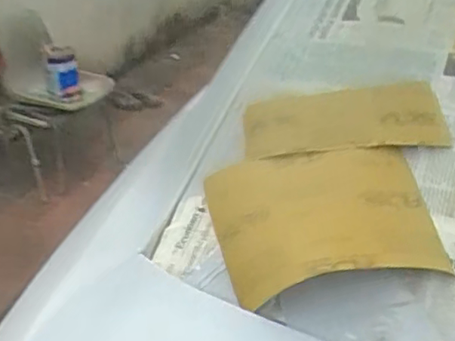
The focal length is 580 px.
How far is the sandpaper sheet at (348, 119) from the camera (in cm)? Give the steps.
Endpoints: (243, 125), (442, 113)
Actual span ≈ 23.6 cm
Span in pixels = √((442 − 243)² + (125 − 113)²) = 199 px
Distance = focal length × actual span ÷ span in pixels = 580 × 23.6 ÷ 199 = 68.8 cm
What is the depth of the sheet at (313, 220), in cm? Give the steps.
Endpoints: (217, 242), (424, 203)
Actual span ≈ 21.6 cm
Span in pixels = √((424 − 217)² + (242 − 203)²) = 211 px
Distance = focal length × actual span ÷ span in pixels = 580 × 21.6 ÷ 211 = 59.4 cm
